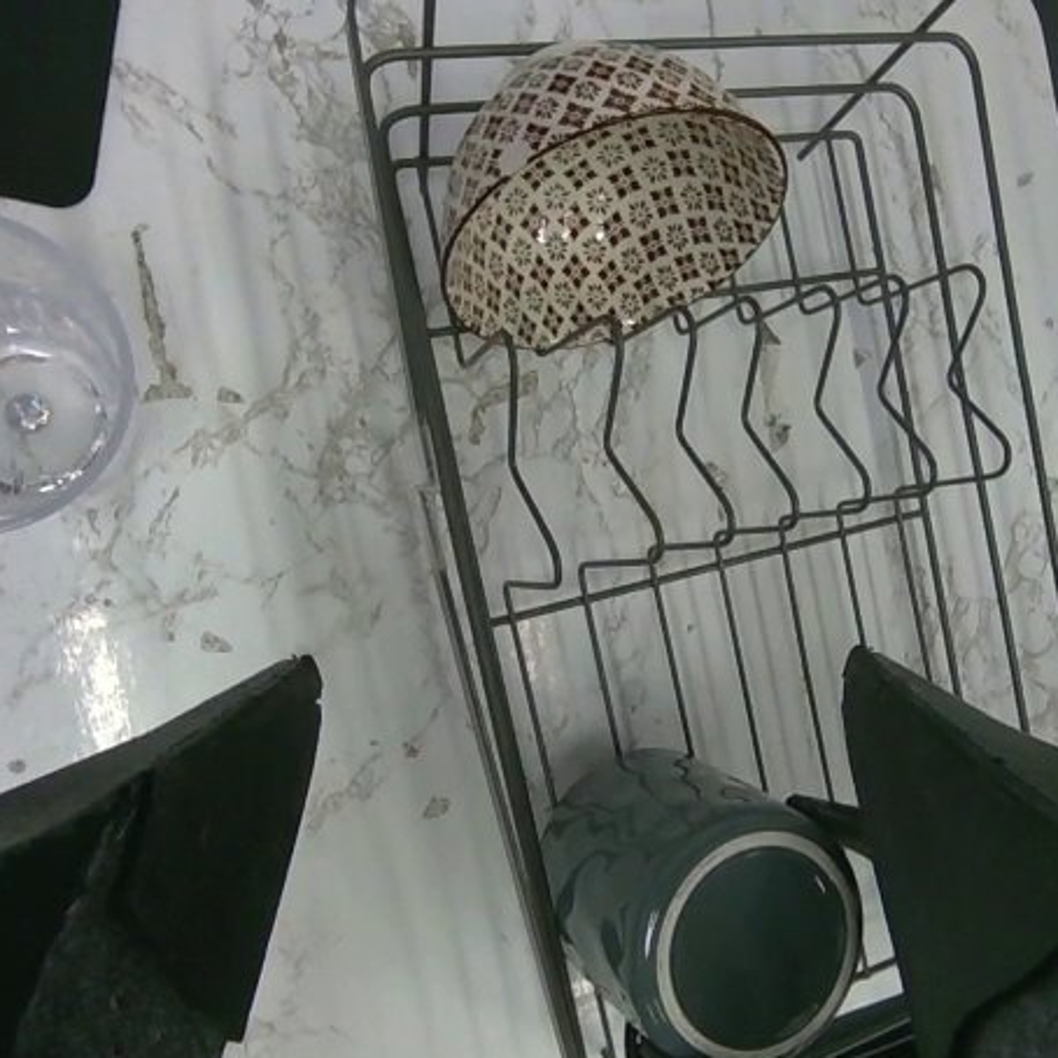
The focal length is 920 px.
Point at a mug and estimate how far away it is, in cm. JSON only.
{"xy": [707, 907], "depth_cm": 27.1}
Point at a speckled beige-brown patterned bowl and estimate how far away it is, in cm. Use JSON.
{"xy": [618, 185], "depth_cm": 26.4}
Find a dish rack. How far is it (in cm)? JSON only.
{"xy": [812, 467], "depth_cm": 41.3}
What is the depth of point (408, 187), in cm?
35.3
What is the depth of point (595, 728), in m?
0.379
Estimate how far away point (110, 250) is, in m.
0.318
